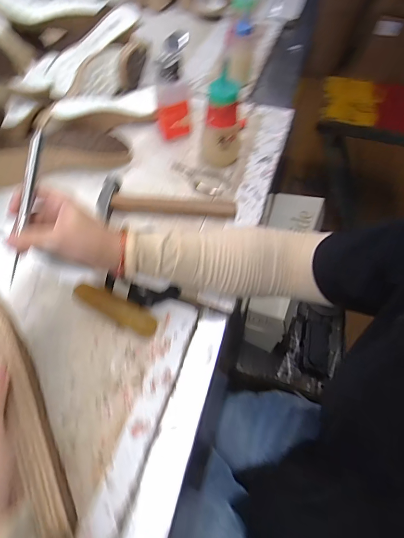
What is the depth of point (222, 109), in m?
0.479
